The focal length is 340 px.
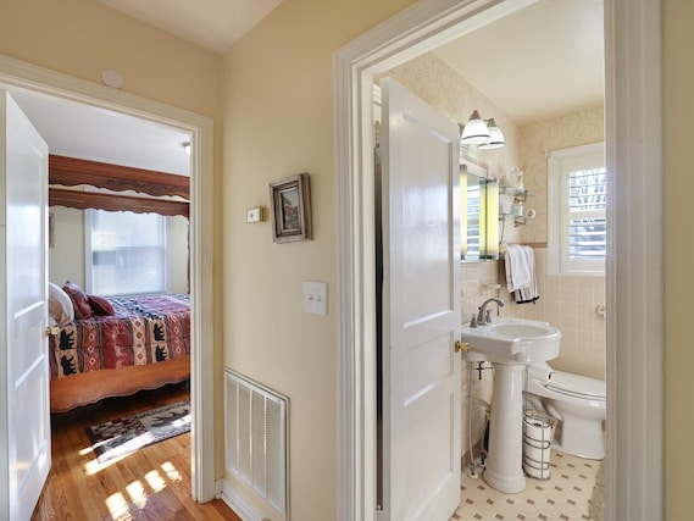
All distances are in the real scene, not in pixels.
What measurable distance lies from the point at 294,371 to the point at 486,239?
60.9 inches

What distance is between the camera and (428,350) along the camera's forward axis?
5.10ft

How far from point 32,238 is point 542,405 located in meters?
3.41

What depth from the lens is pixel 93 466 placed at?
2143mm

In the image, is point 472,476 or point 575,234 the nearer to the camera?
point 472,476

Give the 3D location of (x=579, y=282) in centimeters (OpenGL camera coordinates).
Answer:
(187, -18, -287)

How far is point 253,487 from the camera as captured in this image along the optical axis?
170 centimetres

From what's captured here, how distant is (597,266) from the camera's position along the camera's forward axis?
2.81 metres

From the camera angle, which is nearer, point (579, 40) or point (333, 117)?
point (333, 117)

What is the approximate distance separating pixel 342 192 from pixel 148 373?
2874mm

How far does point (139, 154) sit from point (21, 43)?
273 centimetres

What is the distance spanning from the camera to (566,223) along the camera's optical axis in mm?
2936

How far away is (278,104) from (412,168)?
0.67m

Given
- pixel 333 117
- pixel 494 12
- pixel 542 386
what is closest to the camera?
pixel 494 12

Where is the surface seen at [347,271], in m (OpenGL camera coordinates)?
(0.00, -0.04, -1.24)

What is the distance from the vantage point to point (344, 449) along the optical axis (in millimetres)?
1265

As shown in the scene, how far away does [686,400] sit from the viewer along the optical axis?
71cm

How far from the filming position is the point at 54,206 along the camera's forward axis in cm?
418

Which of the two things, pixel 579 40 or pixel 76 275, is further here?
pixel 76 275

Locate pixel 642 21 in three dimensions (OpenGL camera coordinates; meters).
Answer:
(0.59, 0.48, -0.72)

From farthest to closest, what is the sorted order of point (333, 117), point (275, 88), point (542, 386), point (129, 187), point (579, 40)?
point (129, 187) → point (542, 386) → point (579, 40) → point (275, 88) → point (333, 117)

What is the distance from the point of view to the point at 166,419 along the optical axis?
2.82m

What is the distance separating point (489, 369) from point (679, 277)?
73.3 inches
